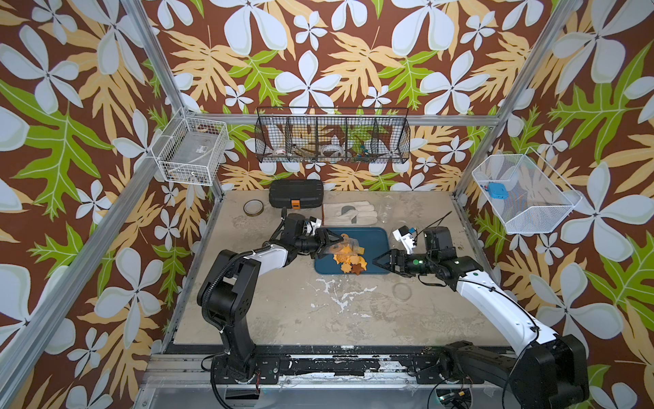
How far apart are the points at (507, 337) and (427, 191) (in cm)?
89.9
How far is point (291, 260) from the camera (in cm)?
74.3
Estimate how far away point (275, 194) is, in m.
1.151
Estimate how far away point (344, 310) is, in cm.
87.8
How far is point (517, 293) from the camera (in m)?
0.890
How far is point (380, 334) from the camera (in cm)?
83.0
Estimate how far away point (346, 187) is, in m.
1.264
